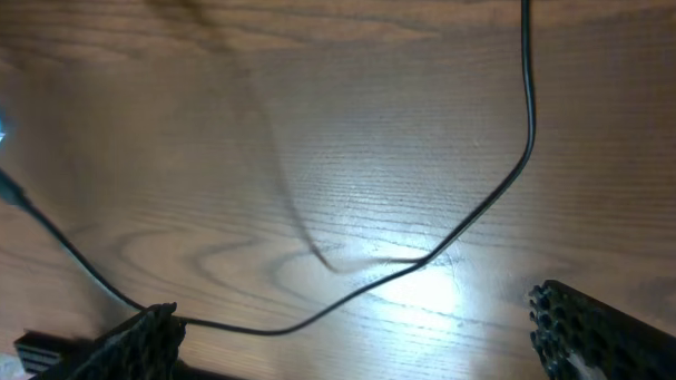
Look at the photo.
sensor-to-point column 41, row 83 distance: 15 inches
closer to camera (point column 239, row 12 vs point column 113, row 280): Point column 239, row 12
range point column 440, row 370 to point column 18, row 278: 23 inches
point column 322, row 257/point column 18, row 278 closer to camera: Point column 322, row 257
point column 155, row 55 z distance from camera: 13 inches
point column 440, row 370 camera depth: 14 inches
